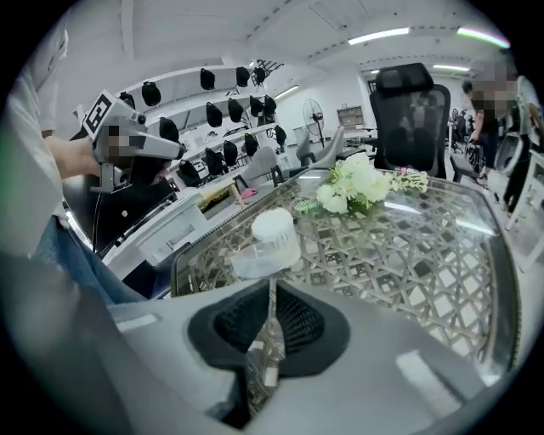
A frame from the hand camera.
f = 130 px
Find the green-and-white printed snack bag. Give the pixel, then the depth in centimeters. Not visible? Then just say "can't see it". can't see it
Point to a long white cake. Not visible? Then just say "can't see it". can't see it
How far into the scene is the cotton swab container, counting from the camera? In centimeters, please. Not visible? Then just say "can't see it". Its depth is about 15.2 centimeters.
